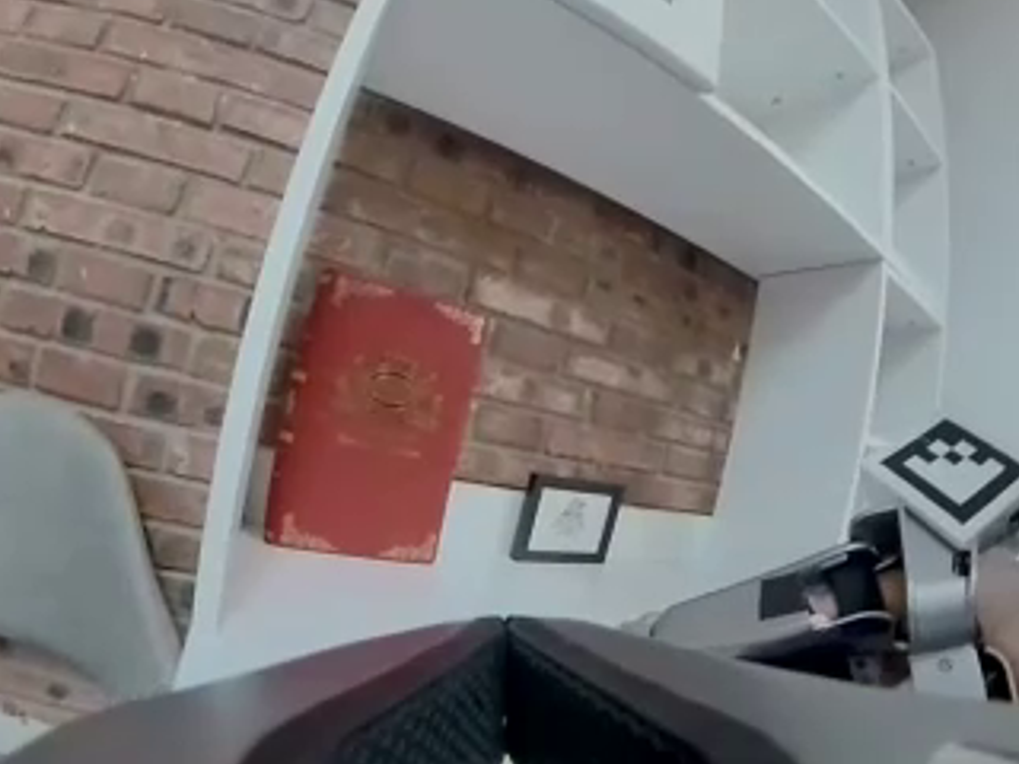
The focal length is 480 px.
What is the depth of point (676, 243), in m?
0.807
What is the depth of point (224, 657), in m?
0.239
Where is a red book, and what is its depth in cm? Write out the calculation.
Location: (386, 364)
Edge pixels: (287, 404), (458, 442)
Apparent span = sqrt((458 - 287)**2 + (442 - 404)**2) = 175 px
Physical span ~ 17.5 cm
Distance from the camera = focal length * physical span / apparent span = 480 * 17.5 / 175 = 48.0 cm
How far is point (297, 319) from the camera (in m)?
0.544
